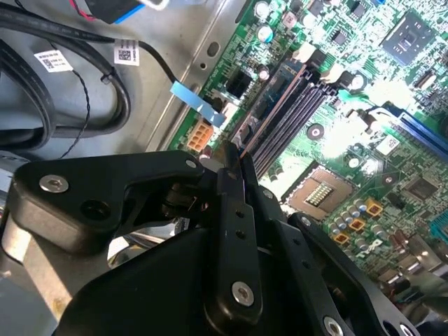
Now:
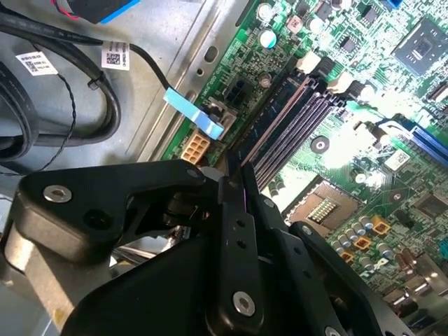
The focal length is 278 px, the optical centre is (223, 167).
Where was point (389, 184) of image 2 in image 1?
[381, 168]
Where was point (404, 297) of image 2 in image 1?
[398, 276]
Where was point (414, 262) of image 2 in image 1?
[406, 241]
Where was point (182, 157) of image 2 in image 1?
[188, 145]
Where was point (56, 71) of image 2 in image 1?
[71, 68]
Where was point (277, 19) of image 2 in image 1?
[273, 15]
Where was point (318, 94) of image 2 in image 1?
[312, 85]
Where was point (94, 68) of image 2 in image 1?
[106, 64]
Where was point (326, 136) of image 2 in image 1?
[321, 124]
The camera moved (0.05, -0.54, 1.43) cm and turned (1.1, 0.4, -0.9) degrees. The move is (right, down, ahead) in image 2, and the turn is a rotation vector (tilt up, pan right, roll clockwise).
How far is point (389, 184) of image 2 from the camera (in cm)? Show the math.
Match in image 1: (381, 168)
Lens distortion: small
With the camera's turn undone = (381, 168) rotated by (-1.1, -0.4, 0.9) degrees = (378, 176)
Disparity in x = 378 - 389 = -11 px
Pixels from centre = 378 - 223 = 155 px
Depth = (focal length · move right - pixels from centre · move ahead) / disparity = (278 · 0.05 - 155 · 1.43) / (-11) = (13.9 - 221.65) / (-11) = -207.75 / (-11) = 18.9 cm
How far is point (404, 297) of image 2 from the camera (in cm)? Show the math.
Match in image 1: (398, 276)
Lens distortion: small
With the camera's turn undone = (398, 276) rotated by (-1.1, -0.4, 0.9) degrees = (395, 284)
Disparity in y = 284 - 297 = -13 px
Pixels from centre = 284 - 167 = 117 px
Depth = (focal length · move down - pixels from centre · move ahead) / disparity = (278 · (-0.54) - 117 · 1.43) / (-13) = (-150.12 - 167.31) / (-13) = -317.43 / (-13) = 24.4 cm
